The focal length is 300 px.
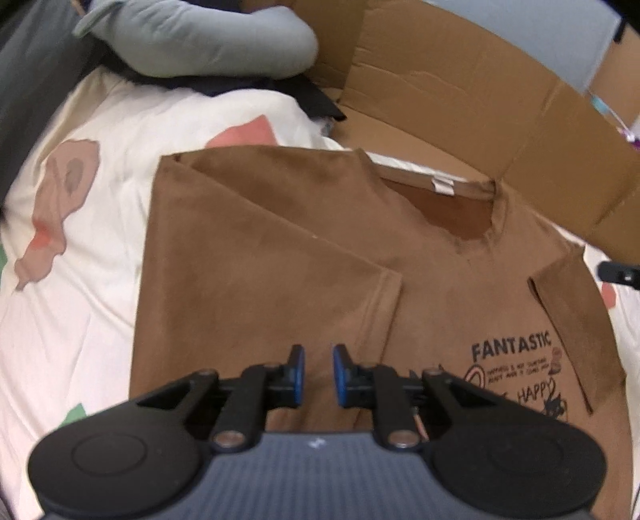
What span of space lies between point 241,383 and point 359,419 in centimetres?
10.2

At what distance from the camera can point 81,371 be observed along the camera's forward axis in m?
0.136

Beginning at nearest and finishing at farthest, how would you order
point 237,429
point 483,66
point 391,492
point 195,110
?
1. point 391,492
2. point 237,429
3. point 195,110
4. point 483,66

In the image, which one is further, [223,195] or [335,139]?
[335,139]

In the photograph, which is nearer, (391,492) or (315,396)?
(391,492)

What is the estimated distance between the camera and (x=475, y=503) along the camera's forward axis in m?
0.036

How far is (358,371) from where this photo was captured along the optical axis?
104mm

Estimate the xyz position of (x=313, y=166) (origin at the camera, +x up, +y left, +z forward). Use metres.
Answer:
(0.095, 0.002, 0.232)

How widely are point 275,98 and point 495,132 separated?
31.6cm

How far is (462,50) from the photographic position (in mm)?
265

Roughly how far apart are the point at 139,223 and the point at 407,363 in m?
0.209

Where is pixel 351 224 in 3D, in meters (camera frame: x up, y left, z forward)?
(0.045, -0.028, 0.229)

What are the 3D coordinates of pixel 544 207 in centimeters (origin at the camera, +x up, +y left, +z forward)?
(12.2, -37.5, 37.2)

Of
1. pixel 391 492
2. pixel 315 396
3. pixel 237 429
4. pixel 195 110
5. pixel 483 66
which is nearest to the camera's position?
pixel 391 492

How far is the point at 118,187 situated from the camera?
0.597ft

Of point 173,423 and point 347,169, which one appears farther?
point 347,169

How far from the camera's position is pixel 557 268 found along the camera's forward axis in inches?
10.70

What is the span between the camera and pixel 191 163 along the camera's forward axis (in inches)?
7.34

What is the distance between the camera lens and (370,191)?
0.811 feet

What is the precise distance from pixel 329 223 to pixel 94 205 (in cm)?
18.7

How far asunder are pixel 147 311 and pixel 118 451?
131 millimetres

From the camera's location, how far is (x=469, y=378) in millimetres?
190

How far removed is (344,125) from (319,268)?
0.883 ft
